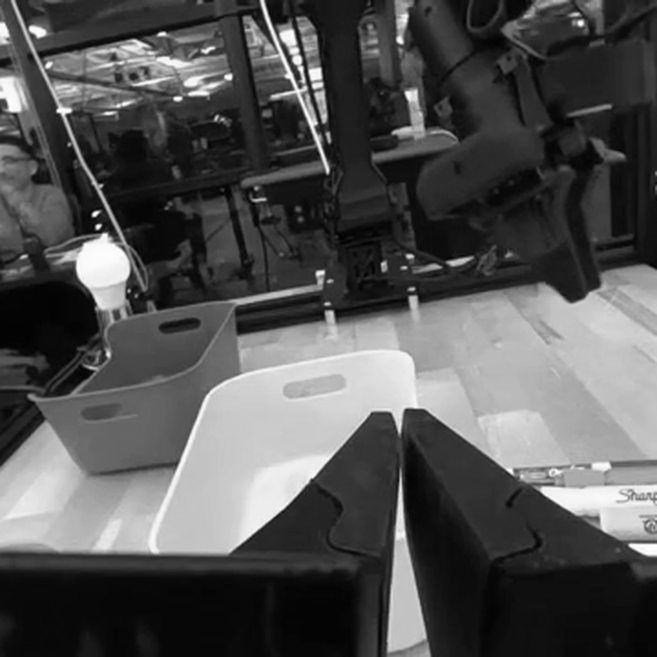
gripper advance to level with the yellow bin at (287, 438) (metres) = 0.296
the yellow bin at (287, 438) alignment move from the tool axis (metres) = left by 0.056 / down by 0.171
